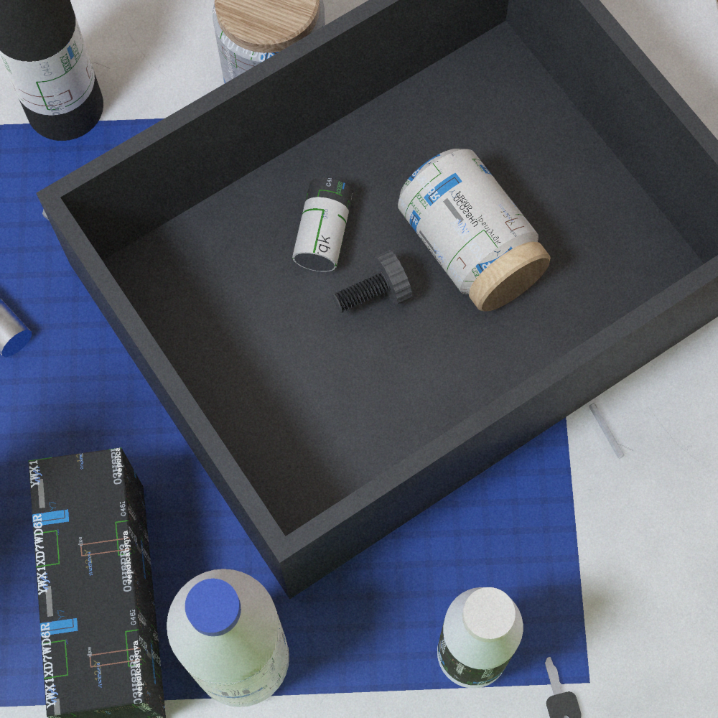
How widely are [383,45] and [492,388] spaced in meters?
0.26

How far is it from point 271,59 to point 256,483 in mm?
294

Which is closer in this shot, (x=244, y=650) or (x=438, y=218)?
(x=244, y=650)

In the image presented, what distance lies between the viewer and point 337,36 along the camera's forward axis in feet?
3.37

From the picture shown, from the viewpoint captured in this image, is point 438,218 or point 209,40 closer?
point 438,218

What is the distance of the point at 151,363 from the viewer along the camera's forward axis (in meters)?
0.95

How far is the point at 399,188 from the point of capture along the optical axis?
43.94 inches

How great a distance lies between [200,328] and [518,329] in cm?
23.1

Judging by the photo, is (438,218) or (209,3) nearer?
(438,218)

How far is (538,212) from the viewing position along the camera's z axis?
3.637ft

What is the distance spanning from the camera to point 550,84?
3.757 ft

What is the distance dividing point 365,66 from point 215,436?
32.2 centimetres

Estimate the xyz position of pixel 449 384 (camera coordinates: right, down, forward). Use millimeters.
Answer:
(65, 18, 1063)

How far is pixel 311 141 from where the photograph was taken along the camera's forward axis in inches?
44.48

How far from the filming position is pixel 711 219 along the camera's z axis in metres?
1.04

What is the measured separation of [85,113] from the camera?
1.11 meters

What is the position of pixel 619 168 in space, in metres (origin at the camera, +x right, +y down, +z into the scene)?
(0.197, -0.144, 1.120)
